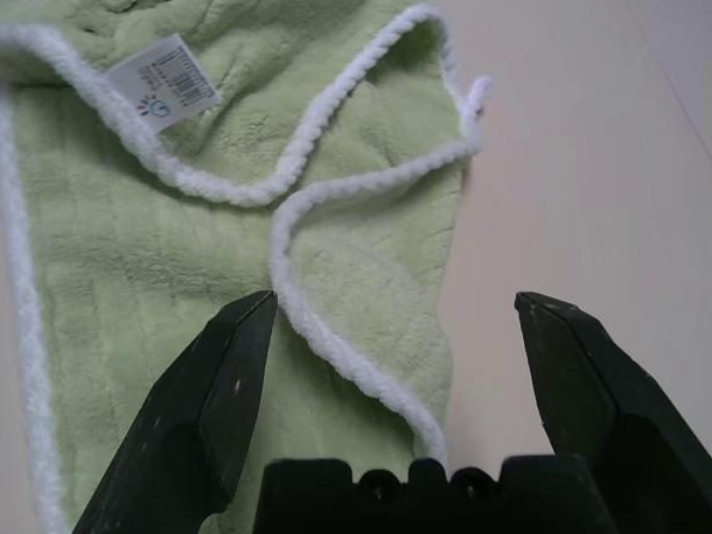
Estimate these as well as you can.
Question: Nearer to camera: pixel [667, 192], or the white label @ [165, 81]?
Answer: The white label @ [165, 81], by the look of it.

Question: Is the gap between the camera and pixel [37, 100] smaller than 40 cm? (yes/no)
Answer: yes

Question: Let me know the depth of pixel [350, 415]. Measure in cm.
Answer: Depth: 15.9 cm.

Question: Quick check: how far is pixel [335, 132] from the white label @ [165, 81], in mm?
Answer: Looks like 80 mm.

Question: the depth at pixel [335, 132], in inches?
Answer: Estimated at 8.0 in.

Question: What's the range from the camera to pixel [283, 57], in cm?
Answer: It's roughly 19.6 cm from the lens.

